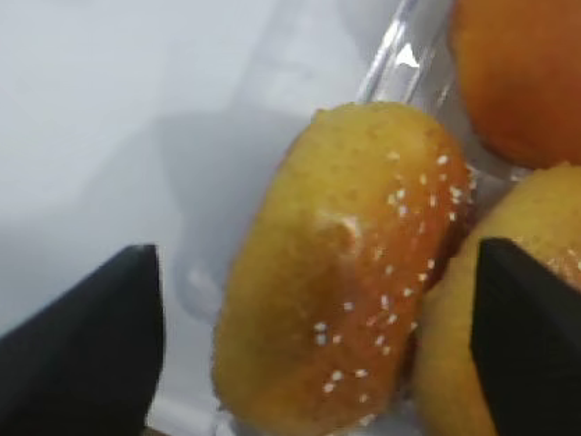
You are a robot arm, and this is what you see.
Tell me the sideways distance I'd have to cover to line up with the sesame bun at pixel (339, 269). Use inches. About 0.2 inches right.
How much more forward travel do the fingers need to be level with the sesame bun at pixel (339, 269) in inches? That'd be 1.2 inches.
